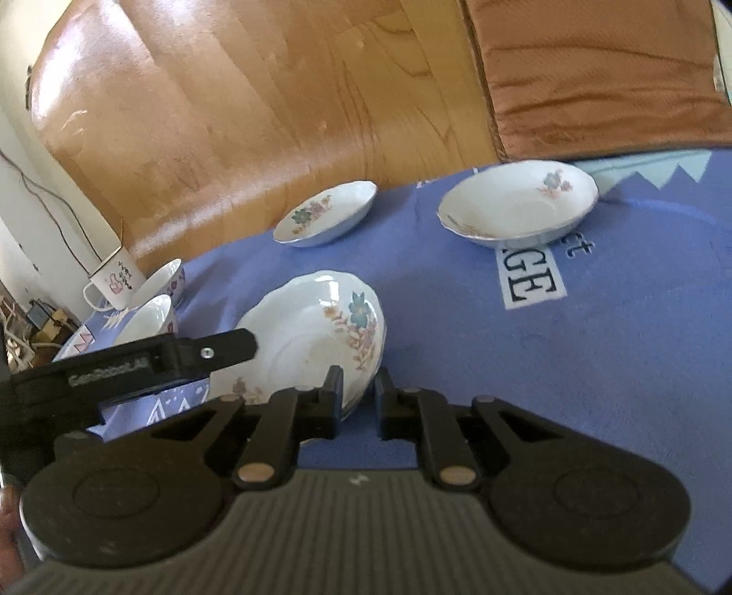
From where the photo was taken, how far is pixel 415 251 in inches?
9.66

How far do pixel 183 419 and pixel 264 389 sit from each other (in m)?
0.109

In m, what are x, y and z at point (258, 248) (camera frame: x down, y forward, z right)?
(-0.052, 0.380, -0.111)

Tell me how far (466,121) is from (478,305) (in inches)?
10.54

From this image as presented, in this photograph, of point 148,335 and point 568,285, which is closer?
point 568,285

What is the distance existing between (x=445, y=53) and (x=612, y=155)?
20.6 centimetres

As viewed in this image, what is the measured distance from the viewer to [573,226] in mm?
167

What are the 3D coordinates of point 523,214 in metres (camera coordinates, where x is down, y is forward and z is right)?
(-0.057, 0.223, 0.121)

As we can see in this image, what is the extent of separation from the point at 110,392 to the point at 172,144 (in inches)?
18.46

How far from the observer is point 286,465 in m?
0.059

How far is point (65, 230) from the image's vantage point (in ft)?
1.917

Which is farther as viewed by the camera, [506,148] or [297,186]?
[297,186]

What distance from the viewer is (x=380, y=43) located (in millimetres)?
305

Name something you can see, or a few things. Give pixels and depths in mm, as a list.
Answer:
- blue patterned tablecloth [595, 366]: 118 mm
- white enamel mug [112, 282]: 465 mm

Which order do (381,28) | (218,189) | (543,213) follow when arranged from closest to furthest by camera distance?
(543,213) → (381,28) → (218,189)

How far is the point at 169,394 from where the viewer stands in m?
0.243

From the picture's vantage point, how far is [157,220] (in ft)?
1.781

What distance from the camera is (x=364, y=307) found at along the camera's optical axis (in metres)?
0.165
